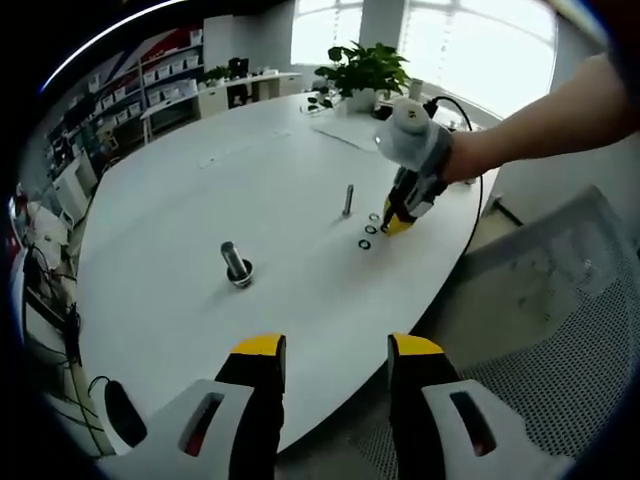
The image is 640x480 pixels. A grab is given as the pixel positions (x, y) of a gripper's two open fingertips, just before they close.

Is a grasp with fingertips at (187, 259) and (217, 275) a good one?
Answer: No

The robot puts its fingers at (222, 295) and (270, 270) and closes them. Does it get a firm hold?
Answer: No

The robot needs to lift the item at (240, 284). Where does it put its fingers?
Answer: [[215, 256], [257, 267]]

